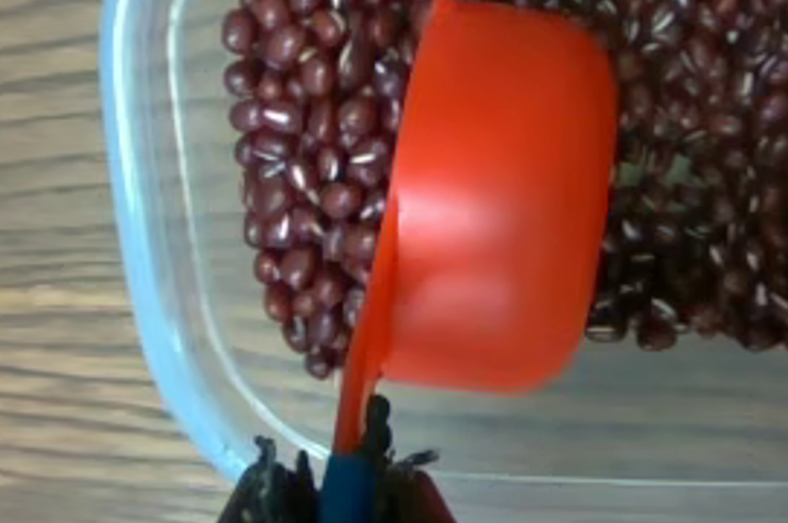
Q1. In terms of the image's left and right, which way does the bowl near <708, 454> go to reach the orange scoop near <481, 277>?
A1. left

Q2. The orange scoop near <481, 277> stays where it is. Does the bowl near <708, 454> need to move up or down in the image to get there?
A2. up

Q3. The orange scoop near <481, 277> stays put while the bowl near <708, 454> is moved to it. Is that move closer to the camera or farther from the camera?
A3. closer

